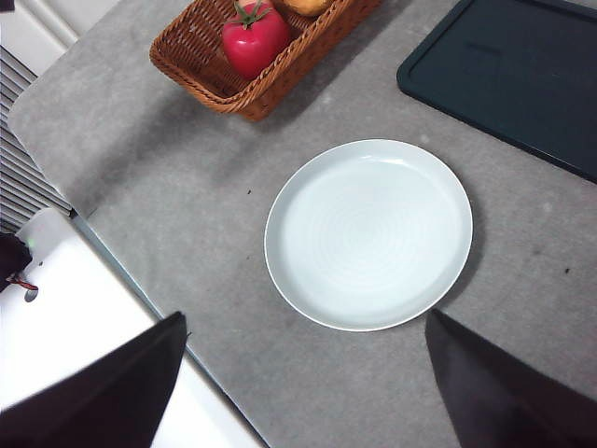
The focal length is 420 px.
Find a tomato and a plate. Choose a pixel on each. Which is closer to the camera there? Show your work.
Tomato: at (253, 39), depth ~ 46.2 cm
Plate: at (367, 234), depth ~ 38.4 cm
Compare the depths: 38.4 < 46.2
Answer: plate
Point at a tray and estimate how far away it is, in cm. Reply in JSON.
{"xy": [513, 76], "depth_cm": 40.3}
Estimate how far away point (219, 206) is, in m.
0.460
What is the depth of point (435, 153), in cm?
40.1
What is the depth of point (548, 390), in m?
0.079
